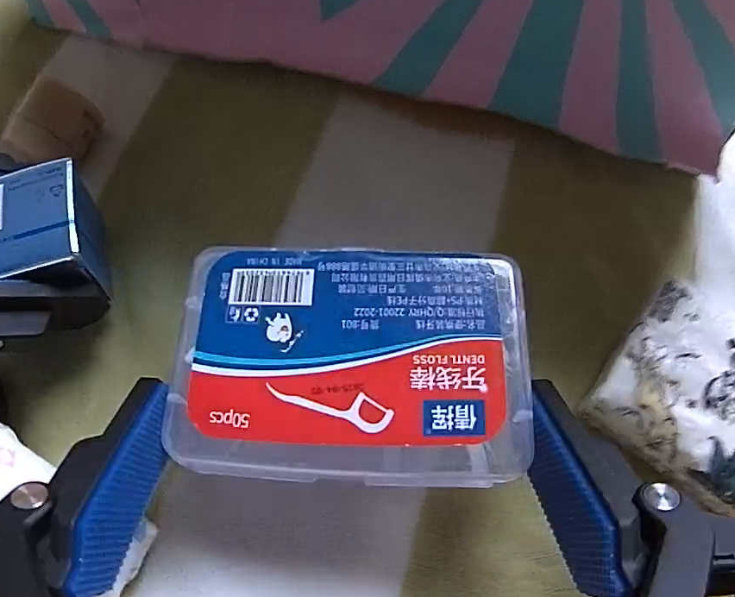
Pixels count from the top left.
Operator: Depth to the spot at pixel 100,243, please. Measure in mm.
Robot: 146 millimetres
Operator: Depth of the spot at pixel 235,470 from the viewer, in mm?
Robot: 105 millimetres
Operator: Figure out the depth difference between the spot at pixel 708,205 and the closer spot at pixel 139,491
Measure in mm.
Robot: 68 millimetres
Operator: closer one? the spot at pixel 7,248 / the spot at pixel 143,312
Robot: the spot at pixel 7,248
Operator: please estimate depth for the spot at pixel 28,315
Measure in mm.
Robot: 118 millimetres
